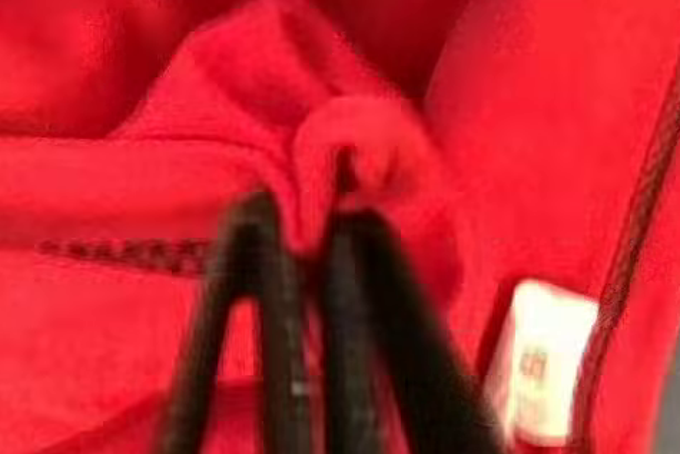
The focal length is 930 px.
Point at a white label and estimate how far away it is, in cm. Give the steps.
Pixel: (541, 364)
Edge pixels: (521, 440), (556, 286)
Apparent size = √((556 - 521)² + (440 - 286)²) = 158 px
Real size ≈ 2.7 cm
Distance from the camera = focal length · real size / apparent size = 930 · 2.7 / 158 = 15.9 cm
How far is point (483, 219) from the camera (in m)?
0.138
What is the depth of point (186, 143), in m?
0.130
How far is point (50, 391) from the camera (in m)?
0.138
